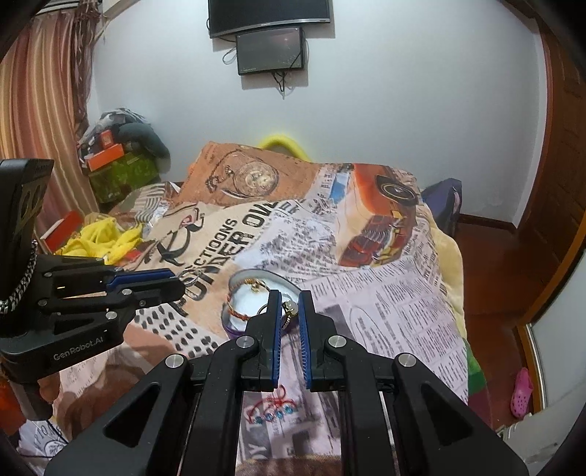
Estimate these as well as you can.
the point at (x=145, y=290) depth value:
13.1 cm
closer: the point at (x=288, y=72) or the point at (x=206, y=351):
the point at (x=206, y=351)
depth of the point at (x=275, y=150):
137.4 cm
